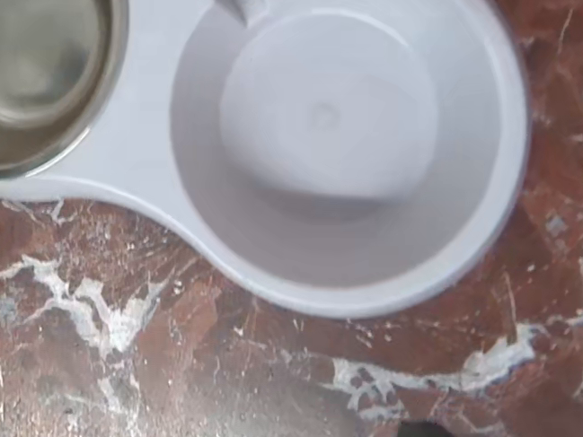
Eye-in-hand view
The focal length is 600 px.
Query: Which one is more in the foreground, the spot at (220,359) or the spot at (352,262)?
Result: The closer one is the spot at (352,262).
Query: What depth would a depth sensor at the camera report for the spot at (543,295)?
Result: 29.7cm or so.
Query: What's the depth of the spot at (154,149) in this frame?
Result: 24.5cm or so.
